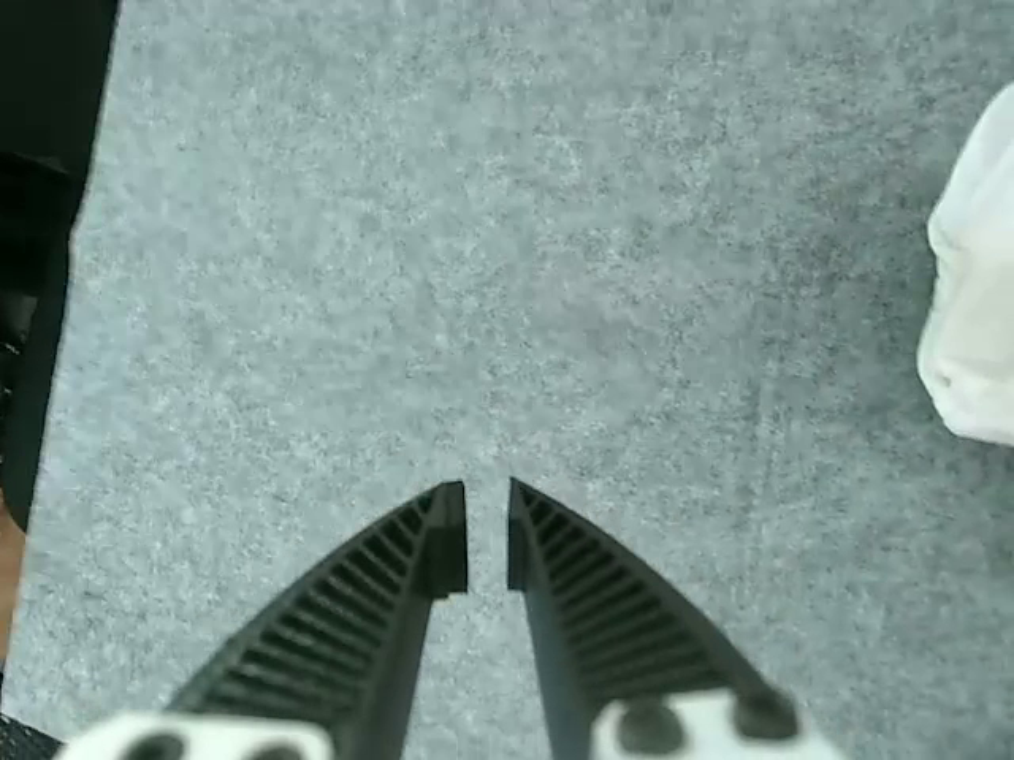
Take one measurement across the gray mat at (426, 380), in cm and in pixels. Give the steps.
Real size: about 42.5 cm
Opposite edges: (56, 380), (916, 380)
Apparent size = 916 - 56 = 860 px
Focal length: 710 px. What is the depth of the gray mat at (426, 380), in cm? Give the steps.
Distance from the camera = focal length * real size / apparent size = 710 * 42.5 / 860 = 35.1 cm
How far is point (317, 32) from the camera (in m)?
0.362
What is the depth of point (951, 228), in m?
0.257
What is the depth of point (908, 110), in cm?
27.0
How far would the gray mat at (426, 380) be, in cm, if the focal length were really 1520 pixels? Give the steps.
Distance from the camera = focal length * real size / apparent size = 1520 * 42.5 / 860 = 75.1 cm
